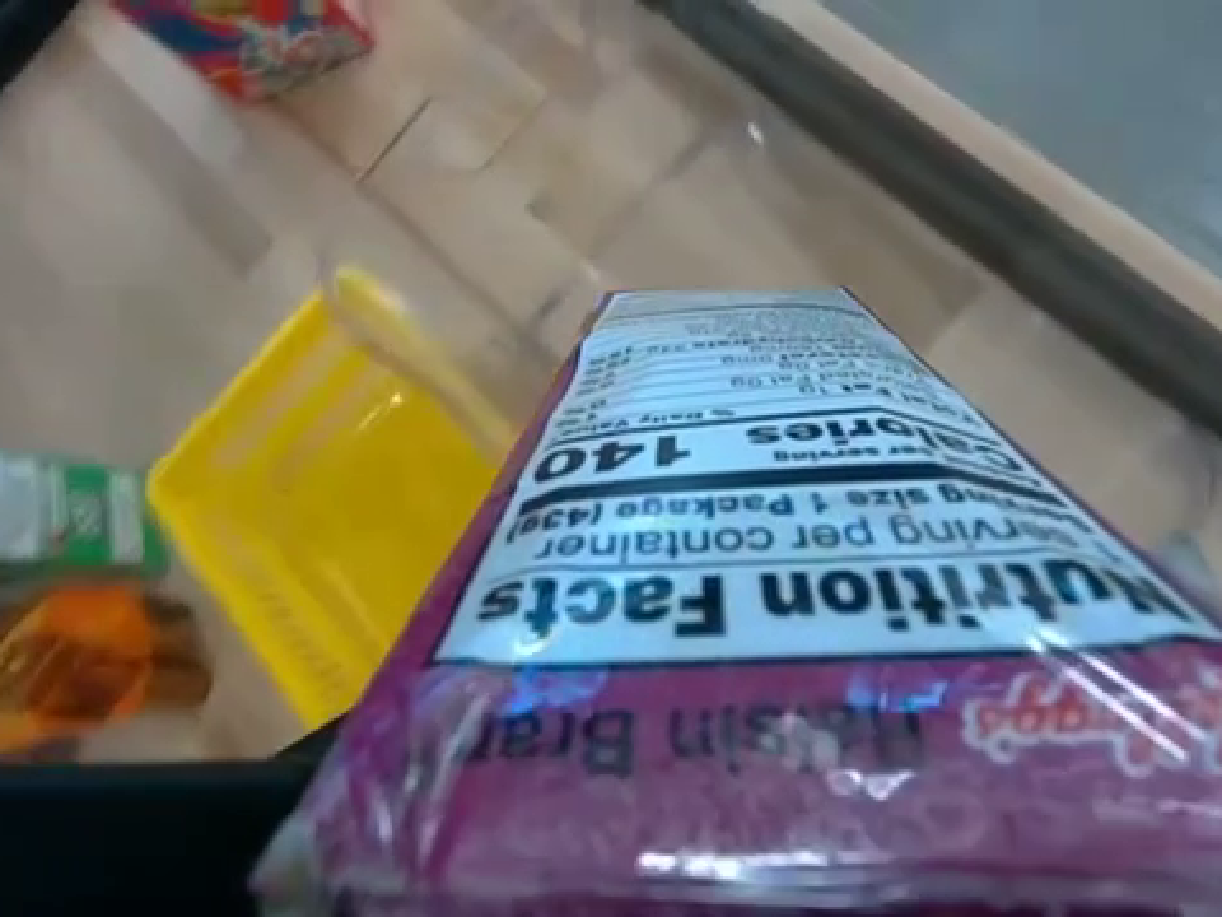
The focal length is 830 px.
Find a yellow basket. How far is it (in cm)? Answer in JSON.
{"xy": [322, 482], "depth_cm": 34.0}
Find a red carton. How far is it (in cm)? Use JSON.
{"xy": [258, 47], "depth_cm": 35.6}
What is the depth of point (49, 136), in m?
0.421
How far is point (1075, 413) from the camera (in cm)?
27.8
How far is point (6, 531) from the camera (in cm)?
28.7
